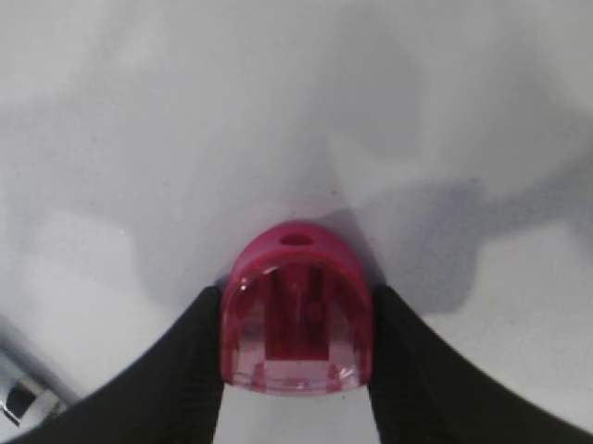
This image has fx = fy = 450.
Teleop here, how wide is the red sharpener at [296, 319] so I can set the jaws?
about 3.4 cm
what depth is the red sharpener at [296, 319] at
about 10.4 cm
